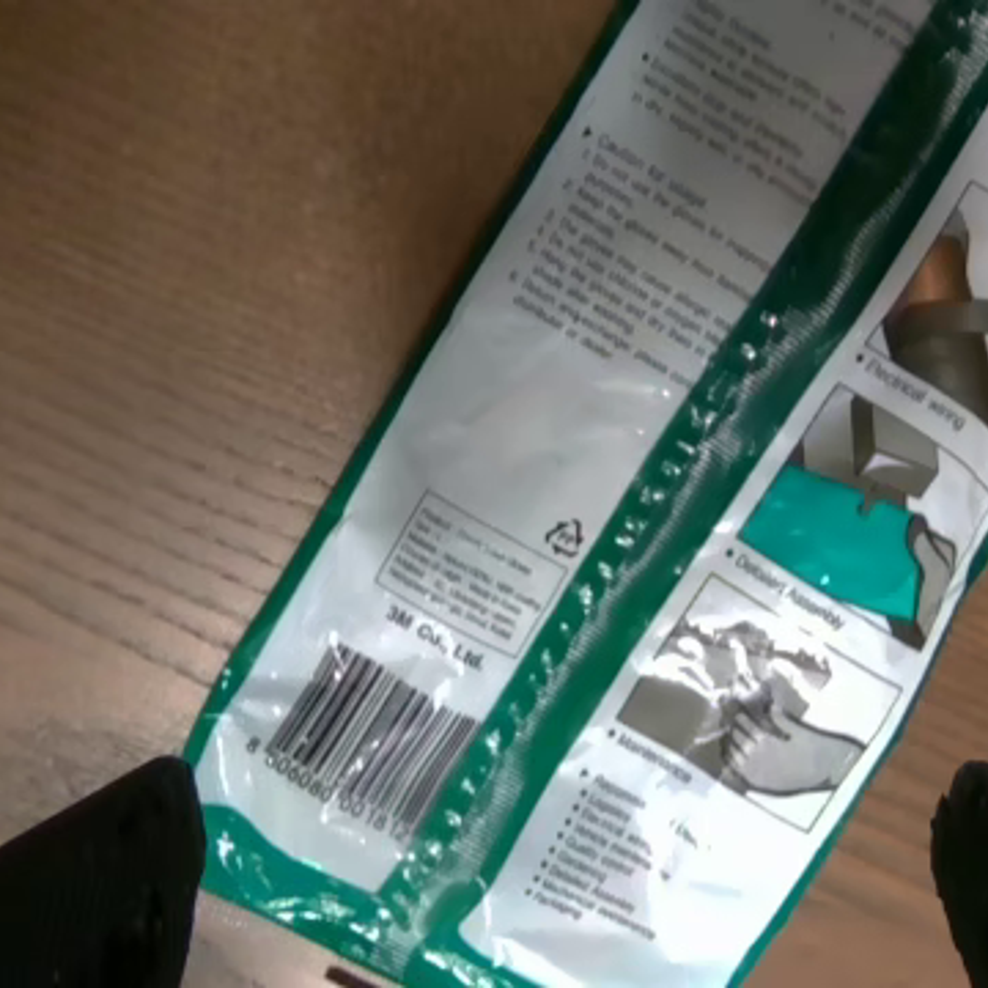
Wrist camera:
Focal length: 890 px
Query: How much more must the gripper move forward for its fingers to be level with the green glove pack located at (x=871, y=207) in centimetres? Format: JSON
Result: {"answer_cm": 11.5}
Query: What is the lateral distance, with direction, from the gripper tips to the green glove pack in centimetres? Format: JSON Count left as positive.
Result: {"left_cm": -6.2}
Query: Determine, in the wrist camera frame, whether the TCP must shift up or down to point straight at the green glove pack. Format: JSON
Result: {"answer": "up"}
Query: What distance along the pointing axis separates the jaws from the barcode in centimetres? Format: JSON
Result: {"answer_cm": 7.7}
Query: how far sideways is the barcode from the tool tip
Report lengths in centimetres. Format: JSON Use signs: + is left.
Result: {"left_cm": 4.2}
